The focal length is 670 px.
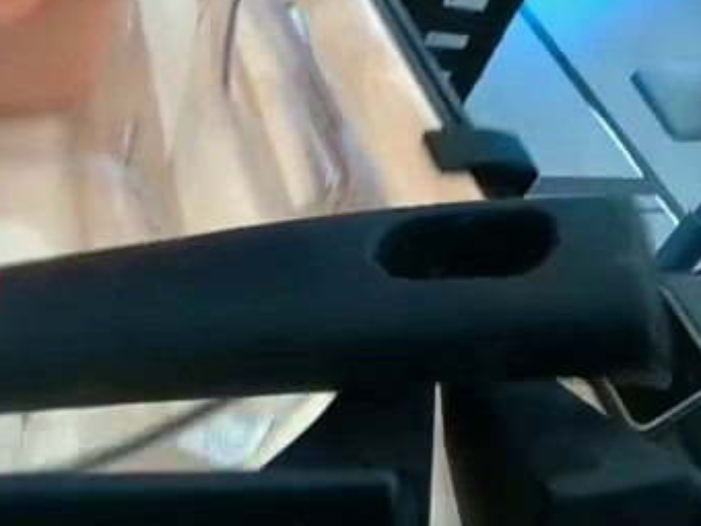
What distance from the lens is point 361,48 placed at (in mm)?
366

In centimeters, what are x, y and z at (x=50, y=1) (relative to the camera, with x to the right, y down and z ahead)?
(-10.3, -9.0, 23.0)

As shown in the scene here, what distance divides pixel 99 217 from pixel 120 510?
219 millimetres

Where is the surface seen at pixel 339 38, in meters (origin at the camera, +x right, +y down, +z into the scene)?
(-0.006, -0.125, 0.365)

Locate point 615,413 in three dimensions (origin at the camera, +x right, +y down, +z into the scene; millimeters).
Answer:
(100, 57, 250)

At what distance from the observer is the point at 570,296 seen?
6.7 centimetres

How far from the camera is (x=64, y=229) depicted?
0.759 ft

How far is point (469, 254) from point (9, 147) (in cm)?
22.1

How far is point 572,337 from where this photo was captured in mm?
66

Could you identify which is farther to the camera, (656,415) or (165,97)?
(165,97)

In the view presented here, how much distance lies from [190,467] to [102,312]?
12.4cm

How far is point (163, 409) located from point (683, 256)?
2.823ft

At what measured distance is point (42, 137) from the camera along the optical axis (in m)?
0.255

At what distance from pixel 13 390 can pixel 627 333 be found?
0.237 feet

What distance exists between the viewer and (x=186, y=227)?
0.814 ft

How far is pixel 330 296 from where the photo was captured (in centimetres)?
7.4

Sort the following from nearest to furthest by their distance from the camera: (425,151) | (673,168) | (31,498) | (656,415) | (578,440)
(31,498) → (578,440) → (656,415) → (425,151) → (673,168)

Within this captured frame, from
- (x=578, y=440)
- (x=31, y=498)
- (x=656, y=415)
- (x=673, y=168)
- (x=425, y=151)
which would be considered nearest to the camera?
(x=31, y=498)

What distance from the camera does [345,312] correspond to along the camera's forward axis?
0.236ft

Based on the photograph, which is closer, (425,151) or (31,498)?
(31,498)

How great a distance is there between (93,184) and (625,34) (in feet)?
9.114

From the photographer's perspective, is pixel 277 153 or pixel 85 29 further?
pixel 277 153

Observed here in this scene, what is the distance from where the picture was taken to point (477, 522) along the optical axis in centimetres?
8.4
